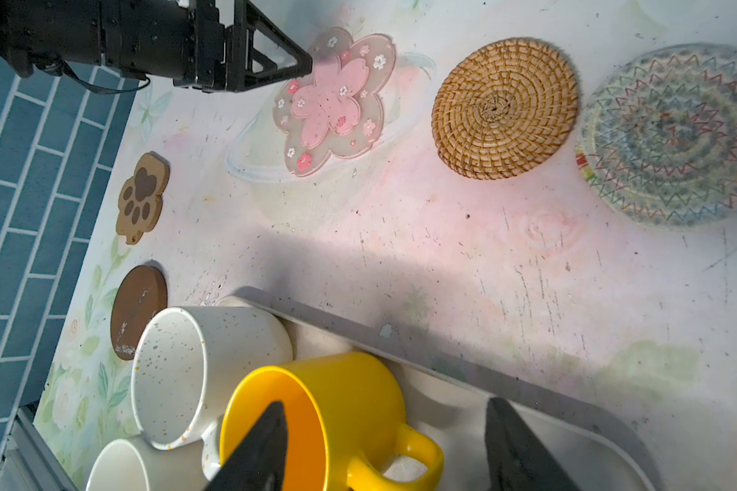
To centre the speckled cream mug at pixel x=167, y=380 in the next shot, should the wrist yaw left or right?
Left
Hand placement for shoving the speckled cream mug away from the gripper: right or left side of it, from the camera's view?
Right
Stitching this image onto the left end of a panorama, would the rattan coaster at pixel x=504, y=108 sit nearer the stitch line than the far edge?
Yes
